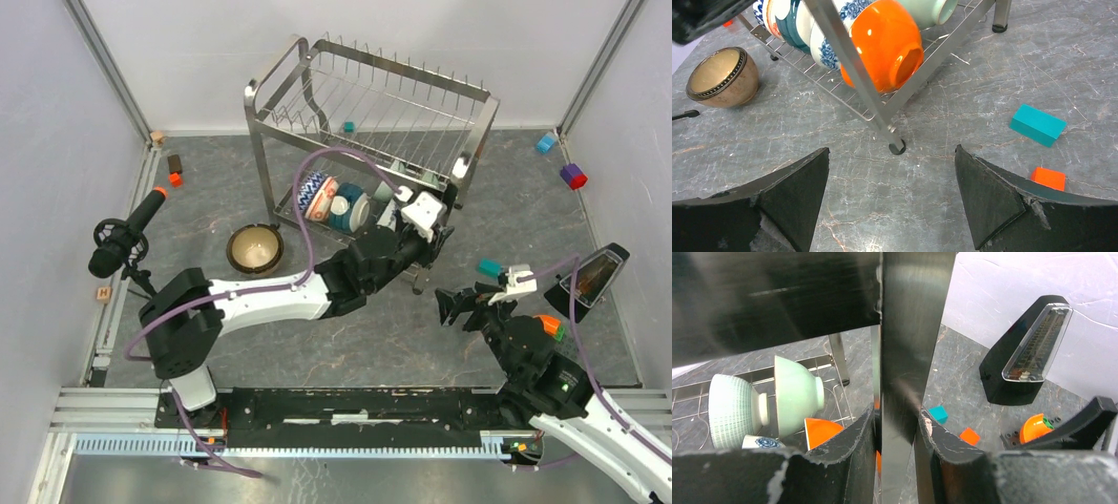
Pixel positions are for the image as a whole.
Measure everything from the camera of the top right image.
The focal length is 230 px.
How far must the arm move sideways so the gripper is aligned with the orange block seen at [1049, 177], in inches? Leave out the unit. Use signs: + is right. 6.2
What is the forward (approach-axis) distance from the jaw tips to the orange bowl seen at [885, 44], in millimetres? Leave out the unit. 134
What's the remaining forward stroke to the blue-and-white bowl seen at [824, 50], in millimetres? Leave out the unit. 169
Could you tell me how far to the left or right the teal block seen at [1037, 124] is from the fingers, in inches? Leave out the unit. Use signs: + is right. 6.5
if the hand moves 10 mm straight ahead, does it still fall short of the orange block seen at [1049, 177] Yes.
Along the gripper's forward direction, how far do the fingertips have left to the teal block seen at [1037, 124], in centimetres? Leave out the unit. 8.1
